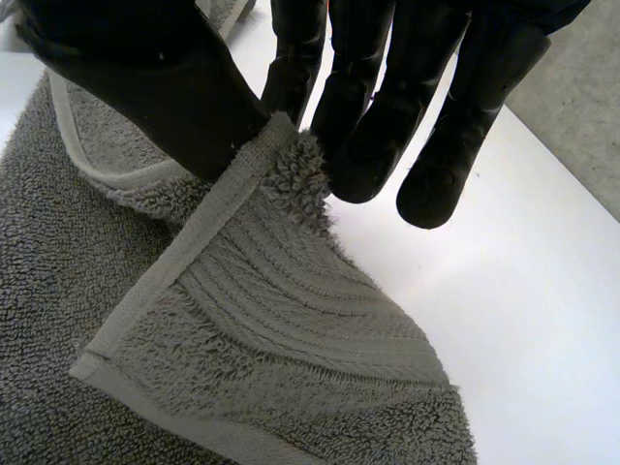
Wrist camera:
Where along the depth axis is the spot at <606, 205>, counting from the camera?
54.1 centimetres

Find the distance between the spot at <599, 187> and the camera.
54.4 centimetres

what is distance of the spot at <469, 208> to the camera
38.7 centimetres

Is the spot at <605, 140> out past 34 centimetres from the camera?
yes

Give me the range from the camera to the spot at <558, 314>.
36.7 centimetres

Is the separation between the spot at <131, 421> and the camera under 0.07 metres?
no

